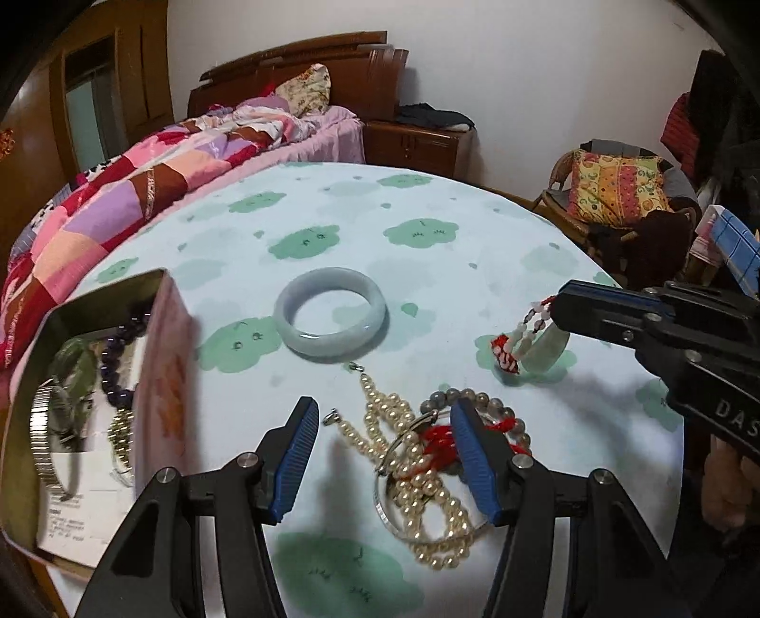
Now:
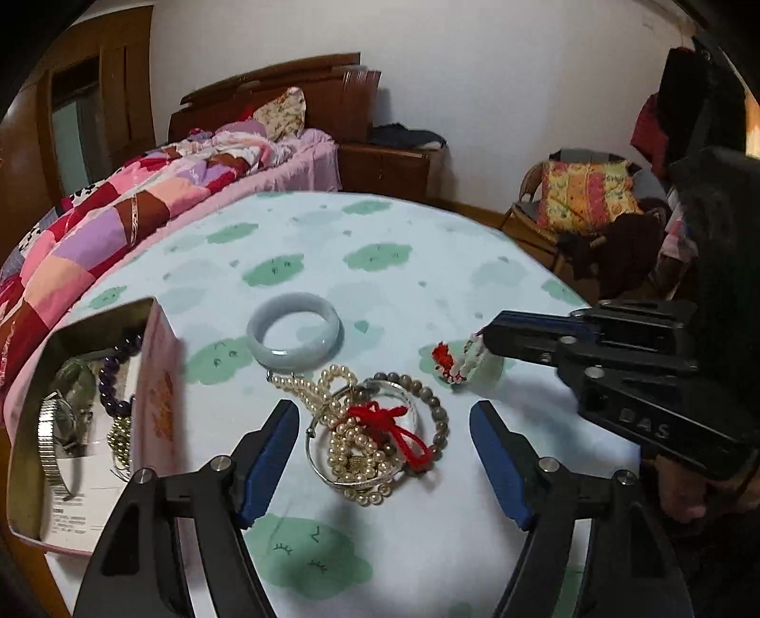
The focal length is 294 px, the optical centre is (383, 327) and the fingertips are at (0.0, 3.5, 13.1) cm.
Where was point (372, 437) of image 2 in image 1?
[428, 446]
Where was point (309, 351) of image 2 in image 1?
[350, 336]
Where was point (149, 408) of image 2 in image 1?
[154, 398]
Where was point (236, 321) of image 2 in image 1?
[262, 298]
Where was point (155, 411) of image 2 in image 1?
[161, 403]
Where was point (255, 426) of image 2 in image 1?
[278, 423]
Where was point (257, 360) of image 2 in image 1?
[286, 344]
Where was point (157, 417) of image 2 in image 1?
[164, 409]
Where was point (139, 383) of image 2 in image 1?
[144, 369]
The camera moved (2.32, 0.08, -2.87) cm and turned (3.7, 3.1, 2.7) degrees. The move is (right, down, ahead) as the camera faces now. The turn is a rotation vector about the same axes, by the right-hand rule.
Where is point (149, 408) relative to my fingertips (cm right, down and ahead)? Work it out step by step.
Match in image 1: (154, 398)
Lens distortion: too large to triangulate
Depth by eye ≈ 12.8 cm
Right of the camera ≈ -13.9 cm
Down from the camera ≈ 4.8 cm
Offset = (right, down, depth) - fingertips = (-13.9, 4.8, 12.8) - (0.0, 3.5, 13.1) = (-13.9, 1.3, -0.3) cm
Between the fingers? no
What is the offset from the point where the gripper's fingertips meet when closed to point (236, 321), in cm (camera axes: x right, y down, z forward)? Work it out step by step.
Match in image 1: (262, 298)
Lens distortion: small
Corrected for the turn = (262, 298) rotated by (-3.7, -3.1, -2.7) degrees = (243, 323)
Shift in x = 243 - 236 = 7 px, too small to triangulate
Depth by eye ≈ 22.8 cm
Right of the camera ≈ -12.5 cm
Down from the camera ≈ -0.5 cm
Offset = (right, down, depth) - fingertips = (-12.5, -0.5, 22.8) - (0.0, 3.5, 13.1) = (-12.5, -4.0, 9.7) cm
Between the fingers? no
